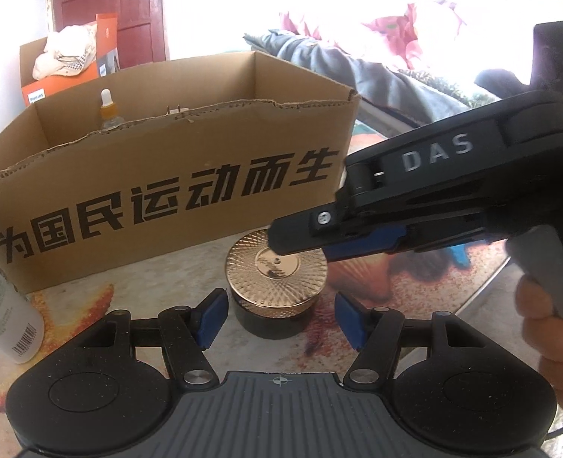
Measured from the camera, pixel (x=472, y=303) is 182 mm away.
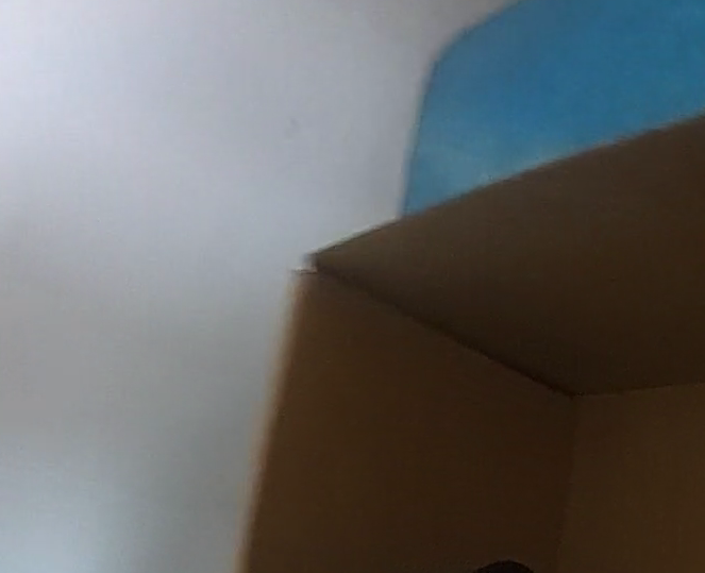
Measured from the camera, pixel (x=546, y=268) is 178 mm away.
